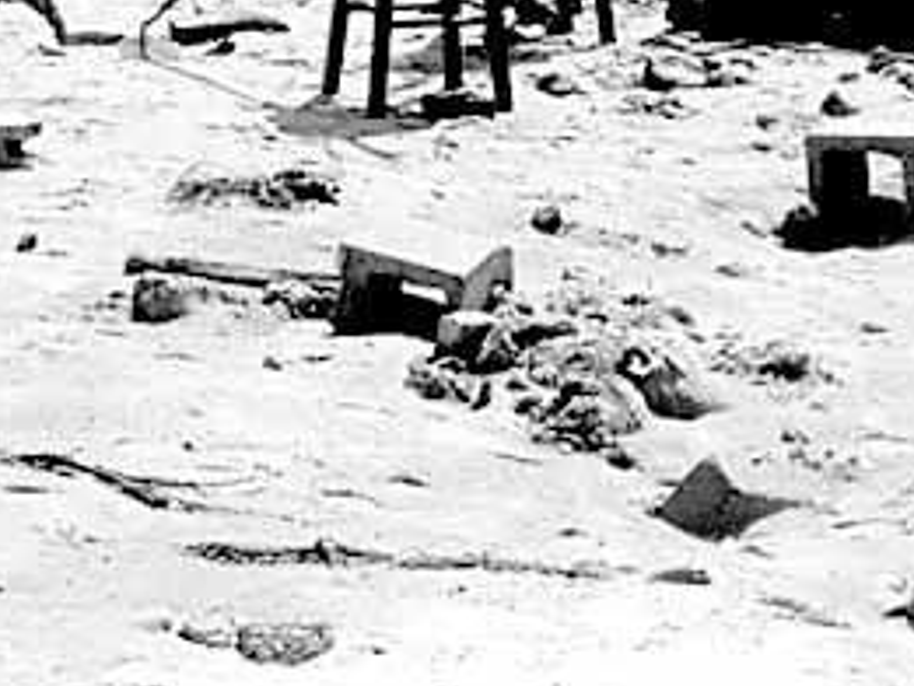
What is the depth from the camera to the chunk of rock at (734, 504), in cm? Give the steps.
Edges: (653, 512), (798, 504)
Physical span across the line of sight ≈ 31.2 cm
Span in the image = √((798 − 653)² + (512 − 504)²) = 145 px
Focal length ≈ 2510 px
Distance from the camera = focal length × physical span ÷ span in the image = 2510 × 31.2 ÷ 145 = 540.1 cm
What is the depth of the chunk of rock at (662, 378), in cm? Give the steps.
Edges: (628, 346), (699, 418)
Physical span across the line of sight ≈ 24.9 cm
Span in the image = √((699 − 628)² + (418 − 346)²) = 101 px
Distance from the camera = focal length × physical span ÷ span in the image = 2510 × 24.9 ÷ 101 = 618.8 cm
